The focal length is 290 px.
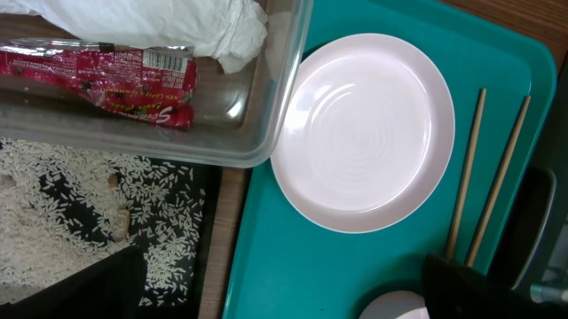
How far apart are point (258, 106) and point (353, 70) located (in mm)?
95

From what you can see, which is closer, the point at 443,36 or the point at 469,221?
the point at 443,36

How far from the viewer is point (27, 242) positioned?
0.240 m

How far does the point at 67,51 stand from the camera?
0.200 m

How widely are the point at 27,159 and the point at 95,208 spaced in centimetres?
6.3

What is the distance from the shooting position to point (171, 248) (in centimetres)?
27.0

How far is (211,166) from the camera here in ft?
0.867

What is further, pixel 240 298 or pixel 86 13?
pixel 240 298

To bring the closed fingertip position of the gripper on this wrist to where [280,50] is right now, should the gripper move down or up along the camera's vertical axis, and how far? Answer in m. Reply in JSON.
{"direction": "up", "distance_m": 0.104}

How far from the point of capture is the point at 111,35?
0.684 feet

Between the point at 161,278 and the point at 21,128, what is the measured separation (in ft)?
0.590

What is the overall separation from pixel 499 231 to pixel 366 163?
19.4 centimetres

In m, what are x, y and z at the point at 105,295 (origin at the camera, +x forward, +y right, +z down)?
(0.074, -0.047, 0.035)

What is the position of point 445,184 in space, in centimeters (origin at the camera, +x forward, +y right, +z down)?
(32.2, 18.1, 2.7)

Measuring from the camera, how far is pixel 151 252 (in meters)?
0.267

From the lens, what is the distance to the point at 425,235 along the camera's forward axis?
1.082ft

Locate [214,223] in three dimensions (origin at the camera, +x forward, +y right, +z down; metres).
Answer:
(0.273, -0.067, 0.060)

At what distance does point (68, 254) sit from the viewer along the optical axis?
0.818 feet

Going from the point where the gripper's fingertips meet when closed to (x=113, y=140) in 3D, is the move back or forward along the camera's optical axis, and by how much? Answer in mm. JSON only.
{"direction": "forward", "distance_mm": 65}

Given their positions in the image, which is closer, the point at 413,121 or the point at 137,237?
the point at 137,237

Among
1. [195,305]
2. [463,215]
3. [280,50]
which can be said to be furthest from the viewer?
[463,215]

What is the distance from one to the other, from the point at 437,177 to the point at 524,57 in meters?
0.167

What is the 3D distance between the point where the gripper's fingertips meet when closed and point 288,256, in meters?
0.213

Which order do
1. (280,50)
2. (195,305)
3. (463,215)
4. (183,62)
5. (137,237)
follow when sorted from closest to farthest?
(280,50)
(183,62)
(137,237)
(195,305)
(463,215)

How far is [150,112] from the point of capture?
0.226m

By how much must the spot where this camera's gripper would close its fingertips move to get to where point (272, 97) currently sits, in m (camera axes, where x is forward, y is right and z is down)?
(0.082, -0.007, -0.072)

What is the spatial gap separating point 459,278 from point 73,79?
25.3cm
